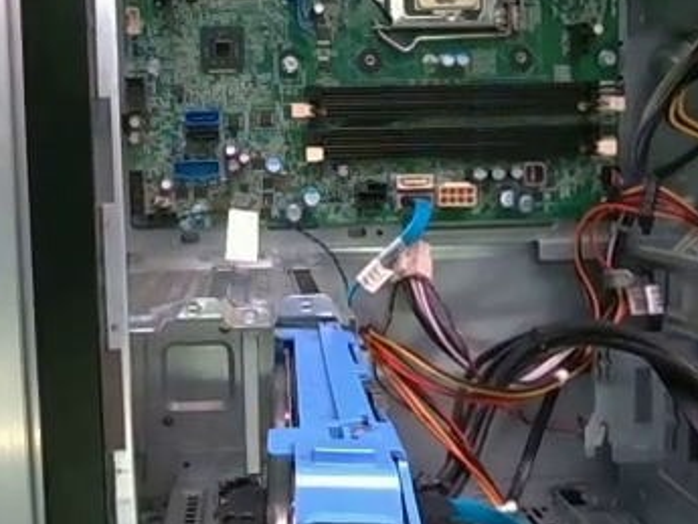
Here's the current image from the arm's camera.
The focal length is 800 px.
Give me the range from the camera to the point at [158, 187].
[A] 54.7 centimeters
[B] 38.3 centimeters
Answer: [B] 38.3 centimeters
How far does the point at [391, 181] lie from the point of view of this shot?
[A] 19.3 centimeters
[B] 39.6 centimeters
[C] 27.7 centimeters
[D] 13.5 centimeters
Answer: [B] 39.6 centimeters
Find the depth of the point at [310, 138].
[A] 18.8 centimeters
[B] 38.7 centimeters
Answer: [B] 38.7 centimeters
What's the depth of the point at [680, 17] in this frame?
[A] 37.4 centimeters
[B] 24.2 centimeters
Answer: [A] 37.4 centimeters
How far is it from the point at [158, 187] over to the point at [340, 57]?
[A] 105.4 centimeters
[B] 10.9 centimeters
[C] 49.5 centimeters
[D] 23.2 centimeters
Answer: [B] 10.9 centimeters
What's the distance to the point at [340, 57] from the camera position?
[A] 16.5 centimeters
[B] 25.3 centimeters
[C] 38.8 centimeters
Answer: [C] 38.8 centimeters
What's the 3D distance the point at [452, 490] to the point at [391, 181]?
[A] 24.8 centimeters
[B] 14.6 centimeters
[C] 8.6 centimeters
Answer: [B] 14.6 centimeters
